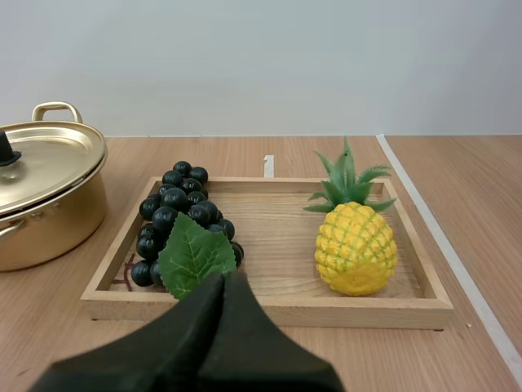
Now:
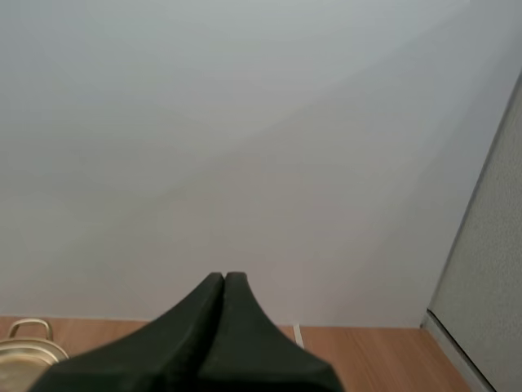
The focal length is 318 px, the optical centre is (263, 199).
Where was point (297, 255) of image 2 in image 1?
[385, 18]
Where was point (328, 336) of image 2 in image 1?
[423, 143]
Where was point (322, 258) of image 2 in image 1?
[422, 21]
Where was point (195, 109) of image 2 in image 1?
out of view
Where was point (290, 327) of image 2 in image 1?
[372, 136]
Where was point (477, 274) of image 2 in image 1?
out of view
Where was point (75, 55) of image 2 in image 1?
out of view
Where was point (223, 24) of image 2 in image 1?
out of view
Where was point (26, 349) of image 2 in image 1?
[55, 130]
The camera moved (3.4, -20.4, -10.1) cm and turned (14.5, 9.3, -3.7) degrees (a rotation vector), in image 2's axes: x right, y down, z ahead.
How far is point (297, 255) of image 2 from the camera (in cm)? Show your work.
Same point in image 1: (385, 18)
Lens distortion: small
With the camera's turn undone = (385, 18) rotated by (-14.5, -9.3, 3.7) degrees = (327, 124)
Disparity in y = 124 - 255 = -131 px
Pixels from centre = 124 - 199 = -75 px
Depth = (focal length * move down - pixels from centre * move ahead) / disparity = (318 * (-20.4) - (-75) * (-10.1)) / (-131) = (-6487.2 - 757.5) / (-131) = -7244.7 / (-131) = 55.3 cm
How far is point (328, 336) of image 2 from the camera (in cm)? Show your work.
Same point in image 1: (423, 143)
Lens distortion: small
With the camera's turn undone = (423, 143) rotated by (-14.5, -9.3, 3.7) degrees = (362, 233)
Disparity in y = 233 - 336 = -103 px
Pixels from centre = 233 - 199 = 34 px
Depth = (focal length * move down - pixels from centre * move ahead) / disparity = (318 * (-20.4) - 34 * (-10.1)) / (-103) = (-6487.2 - (-343.4)) / (-103) = -6143.8 / (-103) = 59.6 cm
